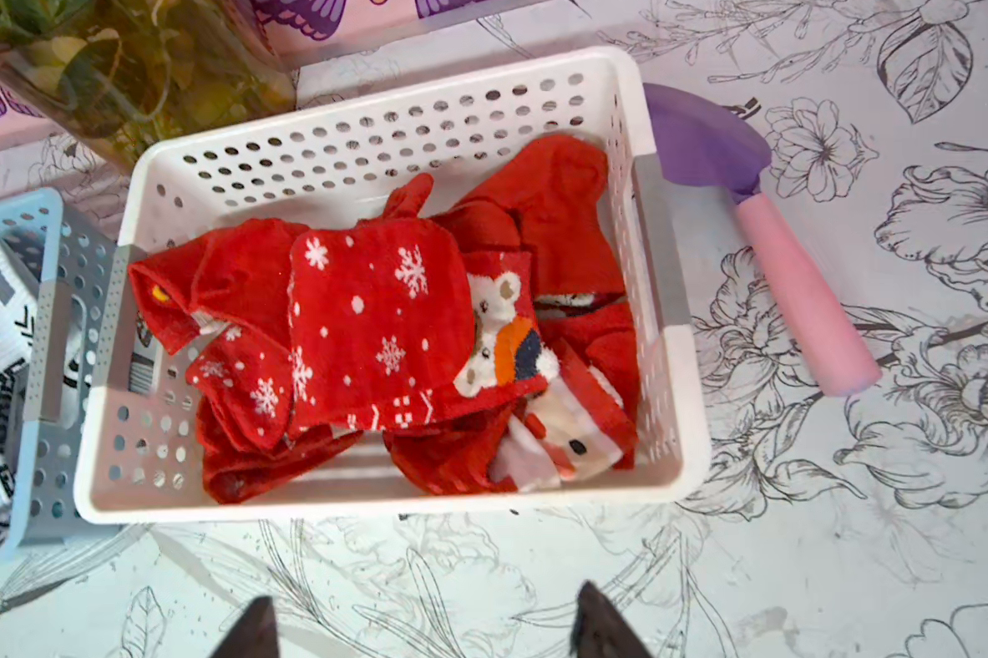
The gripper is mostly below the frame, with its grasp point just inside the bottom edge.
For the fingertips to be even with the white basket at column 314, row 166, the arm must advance 0.298 meters.
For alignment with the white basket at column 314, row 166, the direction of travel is left.
